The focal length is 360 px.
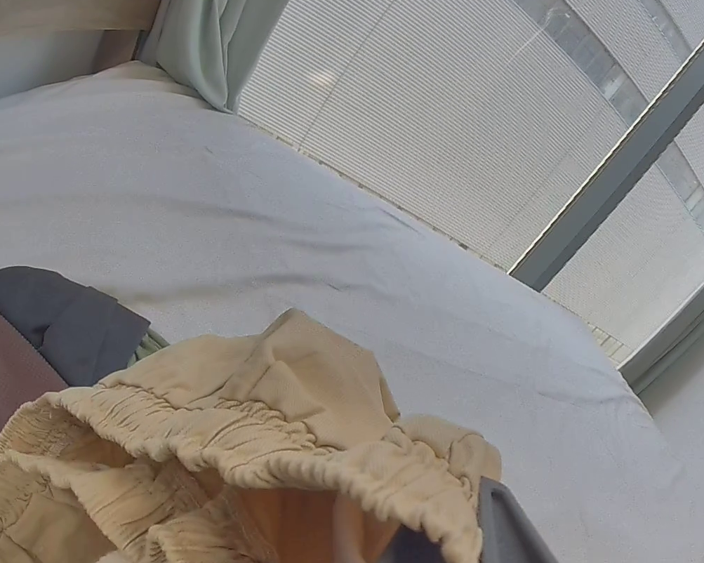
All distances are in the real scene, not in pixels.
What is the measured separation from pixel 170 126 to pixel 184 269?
45.2 cm

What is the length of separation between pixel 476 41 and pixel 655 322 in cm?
175.8

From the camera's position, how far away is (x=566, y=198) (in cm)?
131.5

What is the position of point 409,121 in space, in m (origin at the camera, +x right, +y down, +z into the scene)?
(0.173, -0.542, 1.163)

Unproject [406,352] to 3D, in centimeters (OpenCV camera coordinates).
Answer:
(8.4, 11.3, 56.8)

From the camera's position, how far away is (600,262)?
1.366 metres

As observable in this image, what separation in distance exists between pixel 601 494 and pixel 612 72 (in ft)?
4.672

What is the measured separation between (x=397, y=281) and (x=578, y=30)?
3.720 feet

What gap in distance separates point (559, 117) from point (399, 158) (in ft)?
2.063

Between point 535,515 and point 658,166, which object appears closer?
point 535,515

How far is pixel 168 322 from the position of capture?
1.263 ft

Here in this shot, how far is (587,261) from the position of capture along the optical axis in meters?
1.361

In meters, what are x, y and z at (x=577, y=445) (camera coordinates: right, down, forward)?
(0.431, 0.333, 0.583)

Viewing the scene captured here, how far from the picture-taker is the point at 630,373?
1.559m

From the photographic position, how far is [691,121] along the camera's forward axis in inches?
38.80

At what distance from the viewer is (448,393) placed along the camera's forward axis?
1.761 feet

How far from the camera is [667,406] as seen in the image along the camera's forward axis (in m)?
1.419

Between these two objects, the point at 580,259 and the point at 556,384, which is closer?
the point at 556,384

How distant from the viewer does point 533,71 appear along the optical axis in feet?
3.463

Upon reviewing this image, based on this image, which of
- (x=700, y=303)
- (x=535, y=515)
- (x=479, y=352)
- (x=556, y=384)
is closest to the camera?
(x=535, y=515)

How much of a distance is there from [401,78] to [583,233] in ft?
3.003

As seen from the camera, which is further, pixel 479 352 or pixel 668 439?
pixel 668 439

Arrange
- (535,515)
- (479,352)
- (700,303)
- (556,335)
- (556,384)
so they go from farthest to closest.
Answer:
(700,303) → (556,335) → (556,384) → (479,352) → (535,515)
